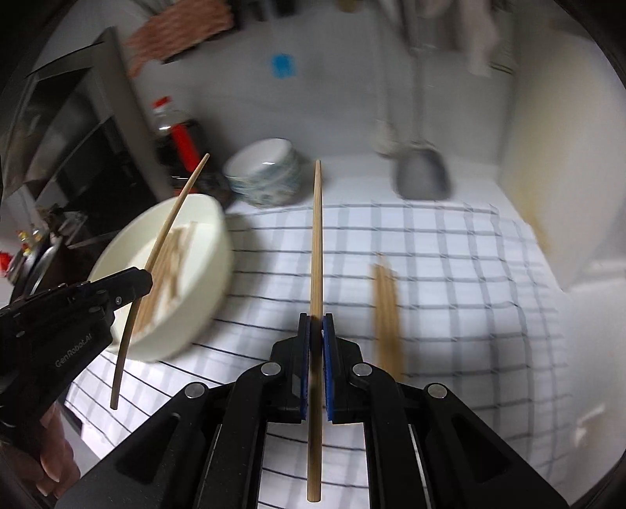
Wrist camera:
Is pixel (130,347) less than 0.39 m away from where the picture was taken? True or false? True
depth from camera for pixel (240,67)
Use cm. Roughly 29.3 cm.
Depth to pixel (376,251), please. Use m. Roughly 0.313 m from the viewpoint.
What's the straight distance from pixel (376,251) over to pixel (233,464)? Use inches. ~11.8 in
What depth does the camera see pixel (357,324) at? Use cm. Close to 25.3 cm.
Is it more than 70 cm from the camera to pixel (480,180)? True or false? False
